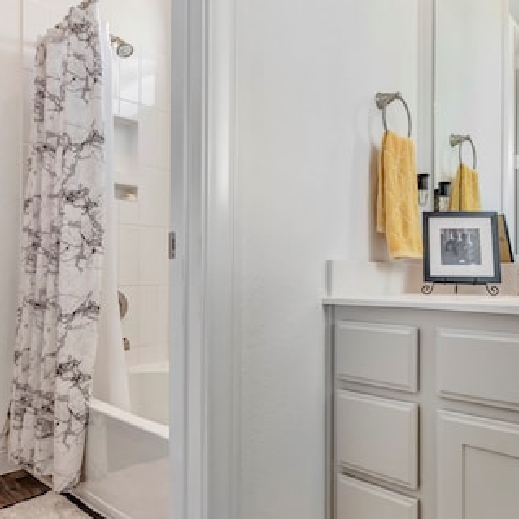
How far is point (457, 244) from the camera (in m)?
1.535
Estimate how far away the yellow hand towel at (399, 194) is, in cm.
149.1
